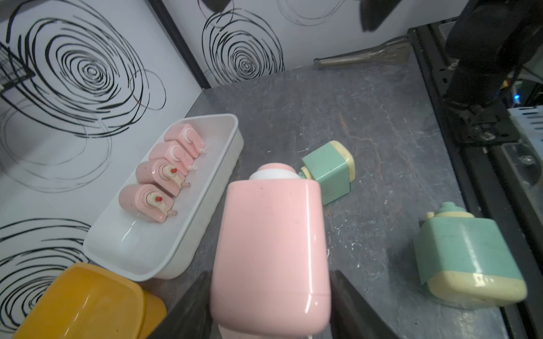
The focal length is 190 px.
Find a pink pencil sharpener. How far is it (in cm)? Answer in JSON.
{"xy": [270, 249], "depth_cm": 8.4}
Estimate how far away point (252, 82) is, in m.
0.670
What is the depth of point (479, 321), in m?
0.196
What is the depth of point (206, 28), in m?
0.659
